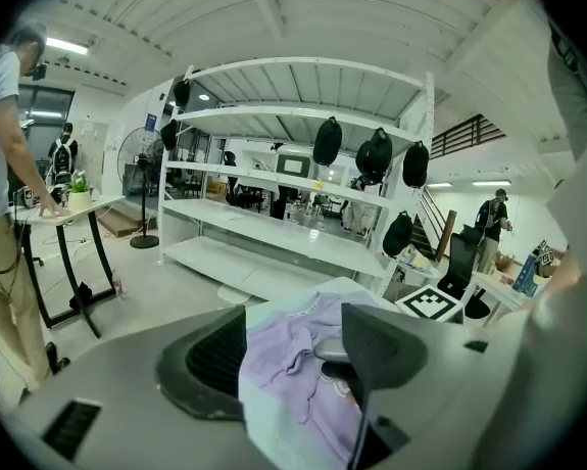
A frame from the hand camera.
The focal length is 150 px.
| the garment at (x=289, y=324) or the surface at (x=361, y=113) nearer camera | the garment at (x=289, y=324) |
